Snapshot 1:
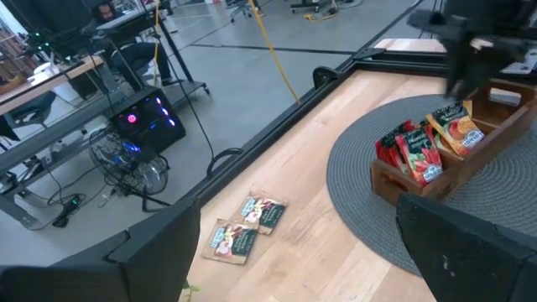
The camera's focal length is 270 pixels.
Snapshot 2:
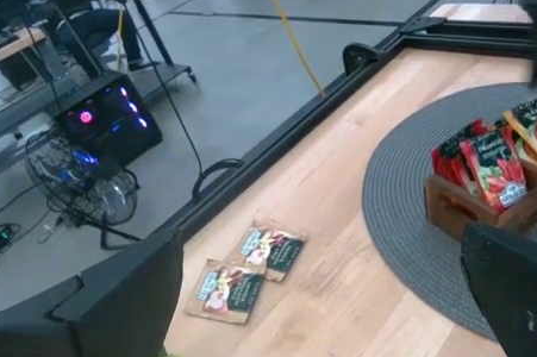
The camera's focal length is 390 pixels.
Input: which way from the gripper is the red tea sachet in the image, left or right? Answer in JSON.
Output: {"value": "right"}
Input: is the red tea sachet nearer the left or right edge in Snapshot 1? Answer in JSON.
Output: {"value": "right"}
